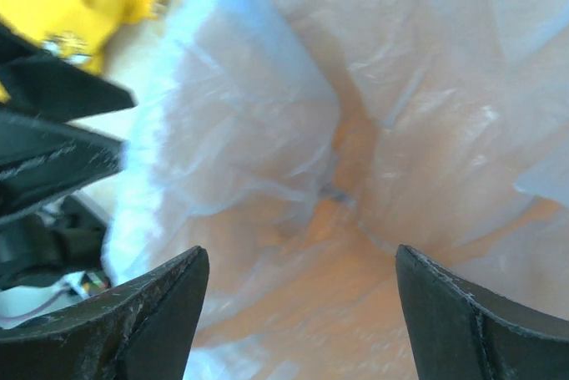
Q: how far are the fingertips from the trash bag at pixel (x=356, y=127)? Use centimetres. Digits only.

17

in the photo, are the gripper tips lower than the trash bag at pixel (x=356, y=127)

yes

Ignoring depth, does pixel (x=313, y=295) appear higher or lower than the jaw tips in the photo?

lower

